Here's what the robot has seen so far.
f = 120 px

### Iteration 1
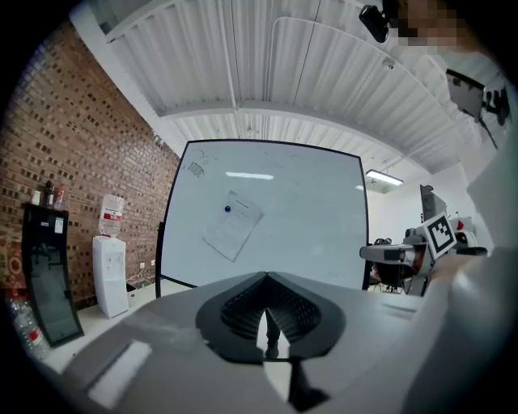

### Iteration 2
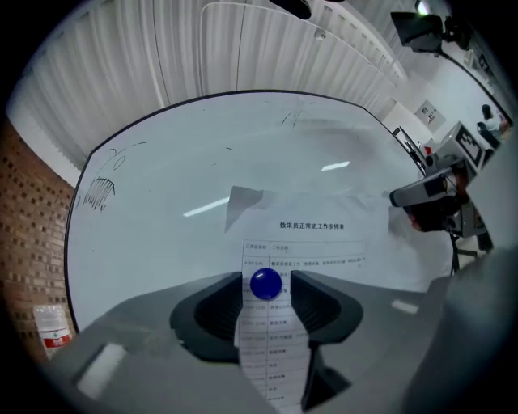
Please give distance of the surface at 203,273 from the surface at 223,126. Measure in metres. 0.229 m.
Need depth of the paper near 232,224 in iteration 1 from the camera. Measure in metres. 0.590 m.
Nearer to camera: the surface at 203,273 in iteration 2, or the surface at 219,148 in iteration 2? The surface at 203,273 in iteration 2.
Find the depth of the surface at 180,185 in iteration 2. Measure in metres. 0.143 m.
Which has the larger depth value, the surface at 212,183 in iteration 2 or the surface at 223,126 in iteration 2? The surface at 223,126 in iteration 2.
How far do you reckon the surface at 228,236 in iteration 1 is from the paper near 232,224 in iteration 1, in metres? 0.059 m.
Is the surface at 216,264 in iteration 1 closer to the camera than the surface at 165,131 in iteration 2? No.
